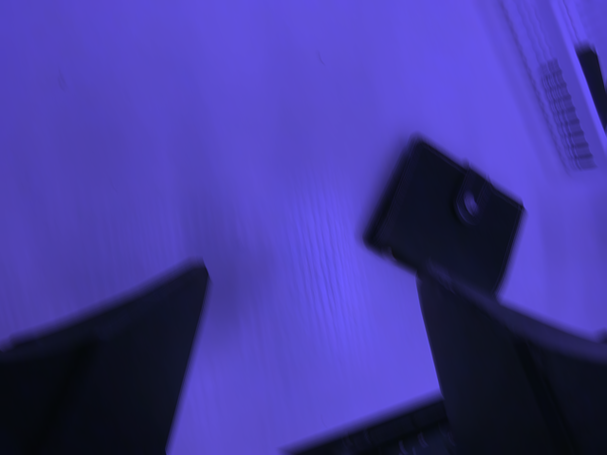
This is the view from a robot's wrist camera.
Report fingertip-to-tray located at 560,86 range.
25.2 centimetres

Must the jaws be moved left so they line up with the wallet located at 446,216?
No

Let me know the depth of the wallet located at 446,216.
23.8 centimetres

